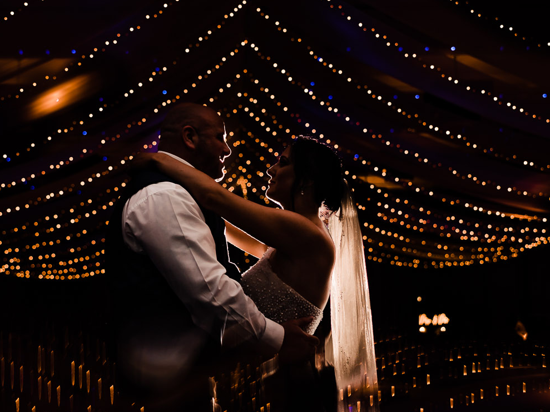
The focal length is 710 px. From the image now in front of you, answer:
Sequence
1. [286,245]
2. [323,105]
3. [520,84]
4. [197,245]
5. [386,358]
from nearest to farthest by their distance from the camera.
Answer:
[197,245] → [286,245] → [520,84] → [323,105] → [386,358]

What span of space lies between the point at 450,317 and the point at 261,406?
11.9 meters

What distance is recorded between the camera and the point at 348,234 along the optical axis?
272 cm

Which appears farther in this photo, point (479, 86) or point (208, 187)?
point (479, 86)

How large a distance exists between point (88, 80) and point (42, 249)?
4650mm

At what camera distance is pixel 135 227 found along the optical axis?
1.63m

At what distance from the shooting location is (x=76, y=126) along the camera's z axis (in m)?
4.37

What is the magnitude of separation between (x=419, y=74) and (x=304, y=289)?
6.36ft

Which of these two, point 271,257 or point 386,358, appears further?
point 386,358

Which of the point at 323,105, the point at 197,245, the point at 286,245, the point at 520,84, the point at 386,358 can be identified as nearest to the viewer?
the point at 197,245

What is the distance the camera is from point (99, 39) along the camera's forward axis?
3.56 metres

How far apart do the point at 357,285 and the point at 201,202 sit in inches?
45.0

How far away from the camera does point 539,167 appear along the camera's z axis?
5156 millimetres

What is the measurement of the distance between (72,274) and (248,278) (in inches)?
345

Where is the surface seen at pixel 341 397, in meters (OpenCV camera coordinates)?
(0.23, 0.67, 2.53)

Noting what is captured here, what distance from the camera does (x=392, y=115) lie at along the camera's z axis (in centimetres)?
439

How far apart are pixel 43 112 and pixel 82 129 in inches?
14.6

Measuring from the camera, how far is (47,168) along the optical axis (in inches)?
195

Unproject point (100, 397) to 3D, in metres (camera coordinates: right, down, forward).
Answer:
(-0.83, 0.91, 3.37)

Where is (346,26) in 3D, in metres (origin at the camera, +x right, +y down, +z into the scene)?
(0.36, -0.90, 3.54)

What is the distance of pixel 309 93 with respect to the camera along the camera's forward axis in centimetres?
435

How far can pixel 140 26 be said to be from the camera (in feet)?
11.6

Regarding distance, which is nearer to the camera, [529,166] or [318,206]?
[318,206]
